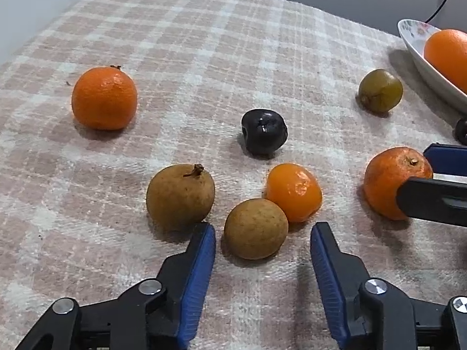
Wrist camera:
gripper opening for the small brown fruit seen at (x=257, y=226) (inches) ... 1
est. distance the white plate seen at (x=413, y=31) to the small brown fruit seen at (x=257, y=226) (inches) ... 12
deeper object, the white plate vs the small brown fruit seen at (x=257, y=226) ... white plate
